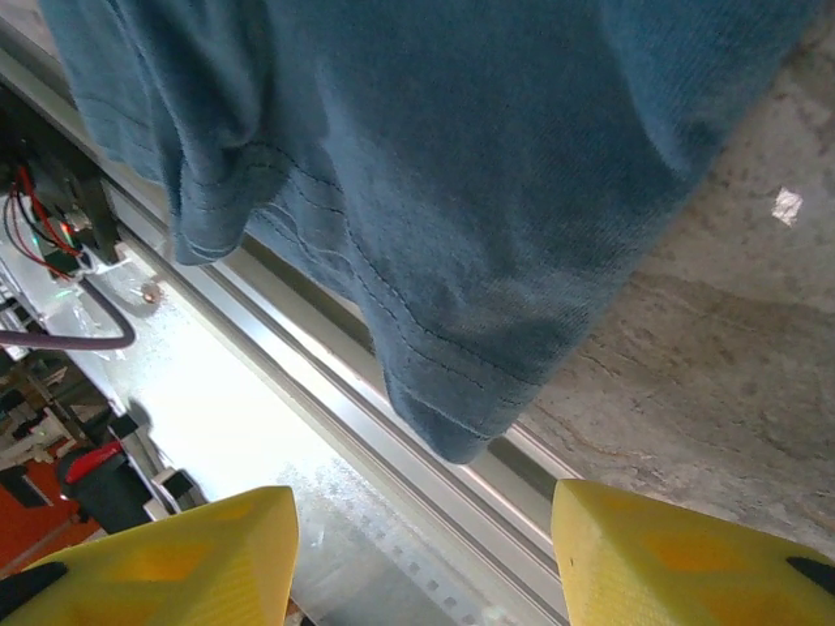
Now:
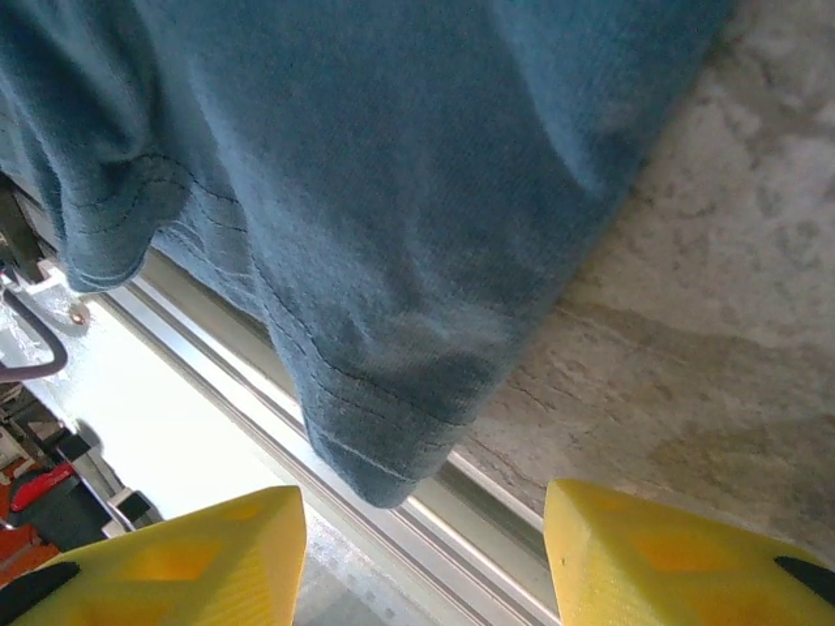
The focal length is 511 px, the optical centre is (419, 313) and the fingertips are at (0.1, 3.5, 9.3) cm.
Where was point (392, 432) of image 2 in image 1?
[472, 390]
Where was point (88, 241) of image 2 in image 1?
[204, 217]
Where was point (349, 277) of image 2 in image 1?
[449, 247]
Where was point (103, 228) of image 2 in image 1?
[219, 206]
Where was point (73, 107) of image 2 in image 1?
[204, 99]
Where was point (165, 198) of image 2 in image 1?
[263, 182]
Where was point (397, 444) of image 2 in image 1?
[476, 401]
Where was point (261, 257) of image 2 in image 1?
[360, 232]
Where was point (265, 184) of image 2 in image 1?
[378, 166]
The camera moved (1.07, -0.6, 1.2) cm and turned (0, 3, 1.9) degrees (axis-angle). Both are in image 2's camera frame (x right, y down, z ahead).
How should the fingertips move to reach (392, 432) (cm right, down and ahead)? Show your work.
Same point in image 1: (472, 390)
Lens distortion: small
With the camera's turn undone = (472, 390) rotated by (0, -3, -1.9) degrees = (448, 388)
Parallax in x = 448 − 392 = 56 px
Pixels from centre = 448 − 419 = 29 px
Depth = (focal length × move right − pixels from centre × move ahead) ÷ parallax = (511 × 1.07 − 29 × 1.2) ÷ 56 = (546.77 − 34.8) ÷ 56 = 511.97 ÷ 56 = 9.1 cm
Right of the camera = (x − centre x) × depth ÷ focal length = (392 − 419) × 9.1 ÷ 511 = -0.5 cm
Down from the camera = (y − centre y) × depth ÷ focal length = (432 − 313) × 9.1 ÷ 511 = 2.1 cm
Offset = (right, down, depth) − fingertips = (-0.5, 2.1, 9.1) − (0.1, 3.5, 9.3) = (-0.6, -1.4, -0.2) cm
Between the fingers? maybe
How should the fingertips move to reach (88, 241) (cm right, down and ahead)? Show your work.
Same point in image 1: (204, 217)
Lens distortion: small
With the camera's turn undone = (204, 217) rotated by (0, -3, -1.9) degrees = (169, 222)
Parallax in x = 169 − 88 = 81 px
Pixels from centre = 169 − 419 = -250 px
Depth = (focal length × move right − pixels from centre × move ahead) ÷ parallax = (511 × 1.07 − (-250) × 1.2) ÷ 81 = (546.77 − (-300)) ÷ 81 = 846.77 ÷ 81 = 10.5 cm
Right of the camera = (x − centre x) × depth ÷ focal length = (88 − 419) × 10.5 ÷ 511 = -6.8 cm
Down from the camera = (y − centre y) × depth ÷ focal length = (241 − 313) × 10.5 ÷ 511 = -1.5 cm
Offset = (right, down, depth) − fingertips = (-6.8, -1.5, 10.5) − (0.1, 3.5, 9.3) = (-6.9, -5.0, 1.2) cm
Between the fingers? no
